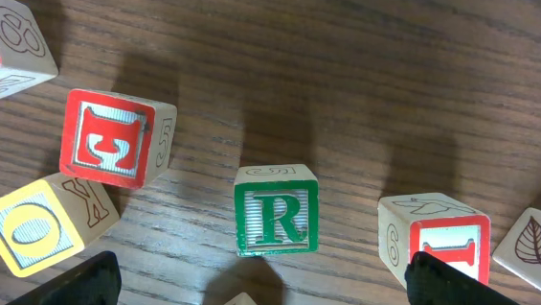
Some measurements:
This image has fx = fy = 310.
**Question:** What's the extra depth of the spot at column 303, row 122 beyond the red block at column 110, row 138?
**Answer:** 3.4 cm.

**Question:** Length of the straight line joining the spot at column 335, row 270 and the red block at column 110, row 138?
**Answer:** 11.4 cm.

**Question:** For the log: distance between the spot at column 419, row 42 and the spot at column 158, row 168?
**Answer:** 12.2 cm.

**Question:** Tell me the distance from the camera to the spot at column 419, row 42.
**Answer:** 13.6 cm.

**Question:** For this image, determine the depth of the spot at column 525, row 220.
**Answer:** 14.5 cm.

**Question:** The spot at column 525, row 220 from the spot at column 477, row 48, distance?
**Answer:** 8.2 cm.

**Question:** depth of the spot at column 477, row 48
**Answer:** 13.8 cm.

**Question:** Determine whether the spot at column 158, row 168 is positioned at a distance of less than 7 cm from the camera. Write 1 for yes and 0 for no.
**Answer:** 0

